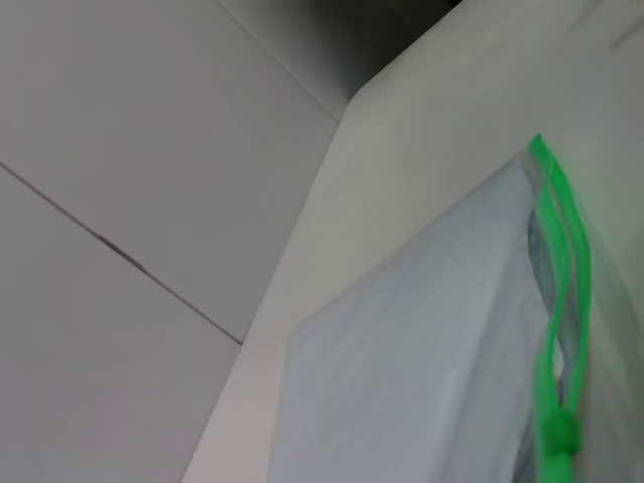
Given 150 mm, is the bag near (423, 352) nearer the camera than that? Answer: no
Which is farther out, the spot at (160, 459) or the spot at (579, 82)? Answer: The spot at (160, 459) is deeper.
How far does the camera sit from the spot at (195, 296)? Answer: The depth is 557 mm.
If I'm looking through this camera, how far away is the spot at (149, 335)? Answer: Its depth is about 513 mm.
For this photo, is the spot at (338, 100) or the spot at (581, 120) closer to the camera? Answer: The spot at (581, 120) is nearer the lens.
What depth does the camera see the spot at (578, 20) at? Answer: Its depth is about 456 mm.
